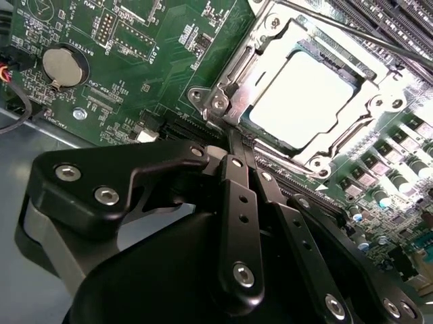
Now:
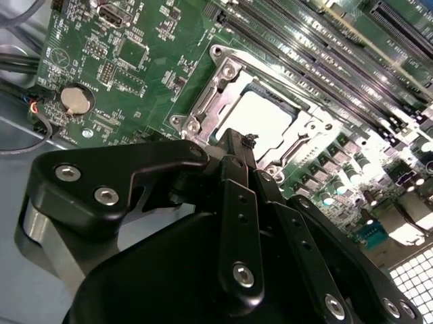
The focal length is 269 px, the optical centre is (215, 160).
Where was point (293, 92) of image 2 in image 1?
[357, 54]
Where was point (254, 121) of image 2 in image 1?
[300, 95]
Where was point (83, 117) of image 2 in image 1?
[74, 91]
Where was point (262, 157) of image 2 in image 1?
[308, 145]
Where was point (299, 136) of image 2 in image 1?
[359, 116]
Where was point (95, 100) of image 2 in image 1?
[89, 68]
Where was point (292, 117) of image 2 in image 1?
[353, 89]
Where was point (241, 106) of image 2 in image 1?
[286, 75]
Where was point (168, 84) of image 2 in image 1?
[188, 45]
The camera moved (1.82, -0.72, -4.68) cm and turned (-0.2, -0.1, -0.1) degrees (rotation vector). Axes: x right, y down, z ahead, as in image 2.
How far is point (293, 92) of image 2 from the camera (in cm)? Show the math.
Match in image 1: (357, 54)
Lens distortion: small
Corrected for the turn = (357, 54) rotated by (0.2, 0.1, 0.1) degrees = (358, 53)
Disparity in x = 358 - 293 = 65 px
Pixels from centre = 358 - 215 = 143 px
Depth = (focal length * move right - pixels from centre * move ahead) / disparity = (269 * 1.82 - 143 * (-4.68)) / 65 = (489.58 - (-669.24)) / 65 = 1158.82 / 65 = 17.8 cm
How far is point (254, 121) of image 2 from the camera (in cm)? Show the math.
Match in image 1: (300, 95)
Lens distortion: small
Corrected for the turn = (300, 95) rotated by (0.2, 0.1, 0.1) degrees = (301, 94)
Disparity in x = 301 - 254 = 47 px
Pixels from centre = 301 - 215 = 86 px
Depth = (focal length * move right - pixels from centre * move ahead) / disparity = (269 * 1.82 - 86 * (-4.68)) / 47 = (489.58 - (-402.48)) / 47 = 892.06 / 47 = 19.0 cm
